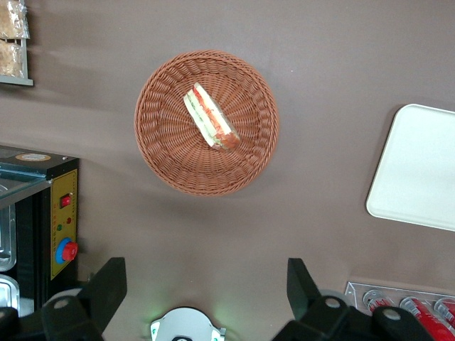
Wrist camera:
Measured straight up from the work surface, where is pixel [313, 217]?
It's 0.0 centimetres up.
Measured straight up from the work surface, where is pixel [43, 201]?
It's 13.2 centimetres up.
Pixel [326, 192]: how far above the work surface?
Its height is 0.0 centimetres.
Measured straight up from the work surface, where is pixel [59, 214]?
It's 8.3 centimetres up.
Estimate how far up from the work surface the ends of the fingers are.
I'd estimate 47.2 centimetres.
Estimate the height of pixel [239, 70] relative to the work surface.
Its height is 4.9 centimetres.
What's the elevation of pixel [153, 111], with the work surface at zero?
Its height is 2.6 centimetres.
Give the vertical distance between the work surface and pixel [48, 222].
It's 11.7 centimetres up.
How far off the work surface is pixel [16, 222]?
Its height is 14.1 centimetres.
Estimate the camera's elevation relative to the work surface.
The camera is at 61.7 centimetres.
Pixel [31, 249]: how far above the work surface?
It's 14.3 centimetres up.
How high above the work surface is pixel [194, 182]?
It's 3.6 centimetres up.
